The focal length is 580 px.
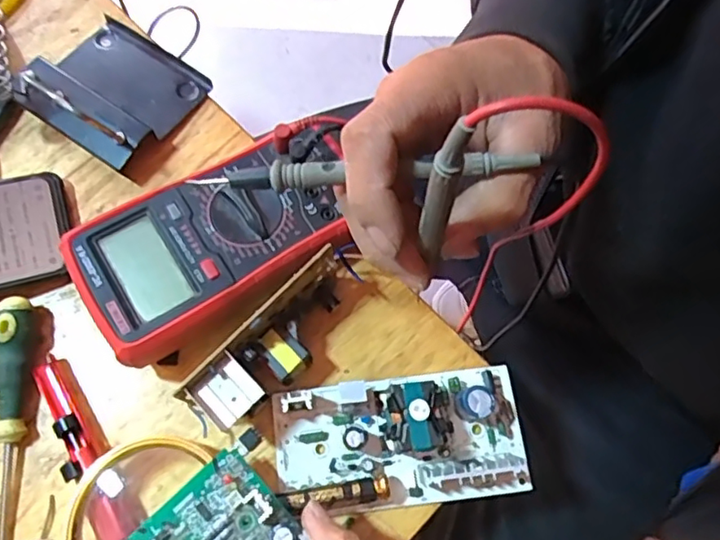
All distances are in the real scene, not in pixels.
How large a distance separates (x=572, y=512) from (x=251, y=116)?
83.2cm

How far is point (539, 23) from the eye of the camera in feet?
0.900

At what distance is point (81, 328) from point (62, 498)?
101 millimetres

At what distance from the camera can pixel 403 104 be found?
0.224 meters

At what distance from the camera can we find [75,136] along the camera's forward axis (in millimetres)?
394

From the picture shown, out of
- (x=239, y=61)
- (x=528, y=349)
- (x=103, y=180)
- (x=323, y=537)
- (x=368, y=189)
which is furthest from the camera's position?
(x=239, y=61)

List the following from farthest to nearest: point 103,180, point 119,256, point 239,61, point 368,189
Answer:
point 239,61 → point 103,180 → point 119,256 → point 368,189

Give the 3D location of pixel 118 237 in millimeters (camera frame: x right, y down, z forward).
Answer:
(-146, -20, 346)

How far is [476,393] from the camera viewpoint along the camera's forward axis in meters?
0.341

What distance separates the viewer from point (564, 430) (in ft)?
1.511

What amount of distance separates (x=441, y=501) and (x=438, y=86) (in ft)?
0.793

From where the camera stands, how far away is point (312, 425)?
1.188 ft

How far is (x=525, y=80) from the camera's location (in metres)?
0.249

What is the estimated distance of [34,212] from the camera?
0.382 metres

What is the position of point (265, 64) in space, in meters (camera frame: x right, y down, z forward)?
(-0.178, -0.385, 1.057)

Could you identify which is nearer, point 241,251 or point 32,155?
point 241,251

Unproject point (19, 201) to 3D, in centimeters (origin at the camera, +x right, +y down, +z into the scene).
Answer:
(-23.0, -4.7, 38.1)

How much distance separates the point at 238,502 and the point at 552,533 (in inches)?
9.53

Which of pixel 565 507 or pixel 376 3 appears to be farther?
pixel 376 3

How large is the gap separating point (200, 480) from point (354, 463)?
0.294 feet

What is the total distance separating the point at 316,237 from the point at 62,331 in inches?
6.97

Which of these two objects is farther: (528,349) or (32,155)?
(528,349)

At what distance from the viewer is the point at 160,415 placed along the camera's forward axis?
36.5cm
